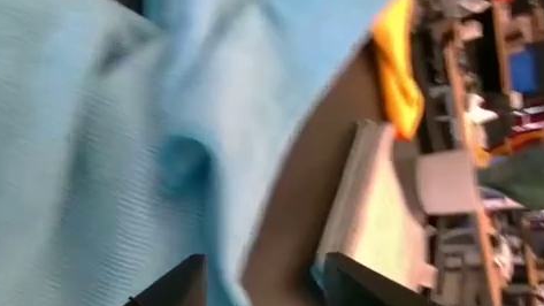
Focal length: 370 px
**how far to the yellow-orange towel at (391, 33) from gripper tips in each direction
Round it. Reply in plain English.**
17 centimeters right, 9 centimeters up and 37 centimeters forward in the hand's frame.

